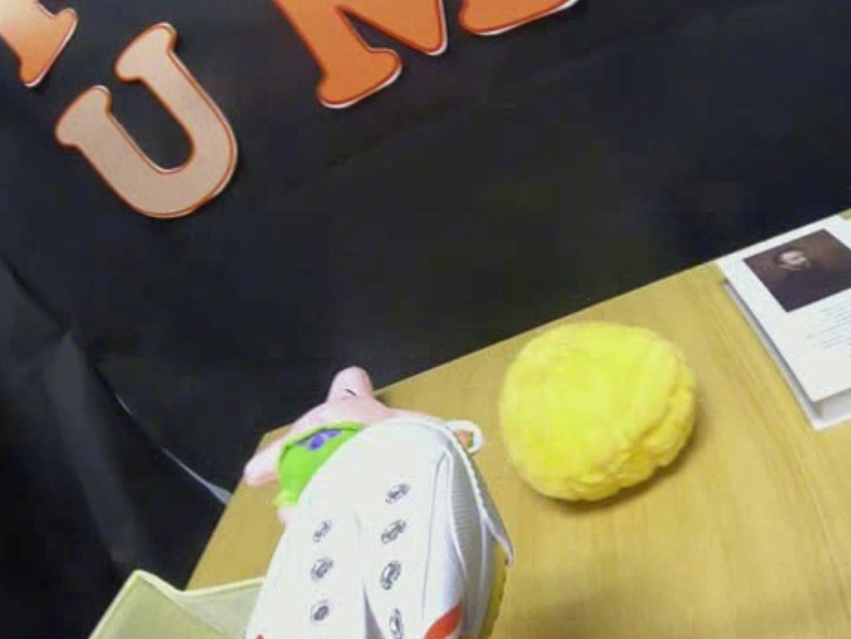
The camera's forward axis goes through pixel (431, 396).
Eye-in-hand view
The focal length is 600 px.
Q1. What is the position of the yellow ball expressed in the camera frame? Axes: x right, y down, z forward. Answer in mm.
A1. 117, 10, 409

